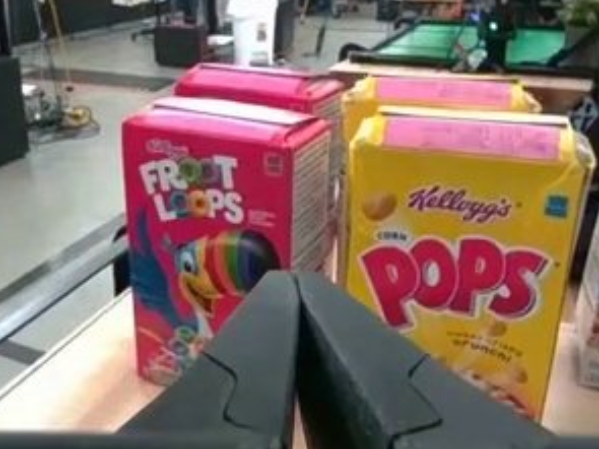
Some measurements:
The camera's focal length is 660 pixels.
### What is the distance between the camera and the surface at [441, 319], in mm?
The surface at [441, 319] sits about 243 millimetres away.

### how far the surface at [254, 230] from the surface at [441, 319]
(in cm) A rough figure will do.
My estimate is 7 centimetres.

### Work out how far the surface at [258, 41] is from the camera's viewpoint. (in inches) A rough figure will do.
214 inches or so.

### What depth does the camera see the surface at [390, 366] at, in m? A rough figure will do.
I'd estimate 0.07 metres.

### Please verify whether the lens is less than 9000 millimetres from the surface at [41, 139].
Yes

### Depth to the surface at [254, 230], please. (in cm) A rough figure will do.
It's 25 centimetres away.

